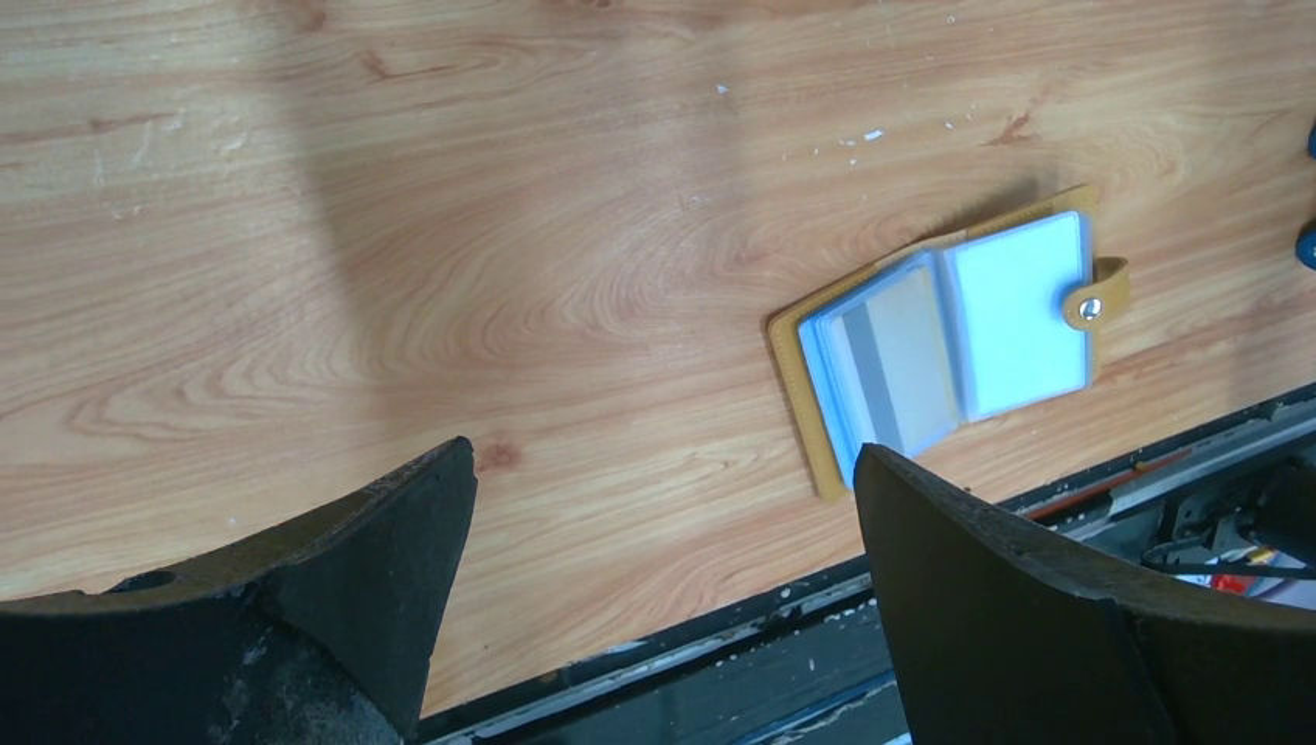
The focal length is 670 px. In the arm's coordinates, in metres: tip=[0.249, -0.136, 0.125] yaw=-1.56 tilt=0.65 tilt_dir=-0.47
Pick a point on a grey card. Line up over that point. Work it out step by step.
Grey card: pixel (893, 349)
Where the gripper would land: (560, 331)
Gap right in the image ≈ 0.146 m
Gap up in the image ≈ -0.018 m
Image right, in the arm's axes = (cos(yaw), sin(yaw)) = (cos(-1.56), sin(-1.56)) = (0.011, -1.000)
Image up, in the arm's axes = (-sin(yaw), cos(yaw)) = (1.000, 0.011)
Move = gap right * image right + gap up * image up = 0.146 * (0.011, -1.000) + (-0.018) * (1.000, 0.011) = (-0.016, -0.146) m
Goal = tip + move = (0.249, -0.136) + (-0.016, -0.146) = (0.233, -0.282) m
Length of the move = sqrt((-0.016)^2 + (-0.146)^2) = 0.147 m
Lined up to begin with (within 0.02 m)? 0.147 >= 0.02, so no
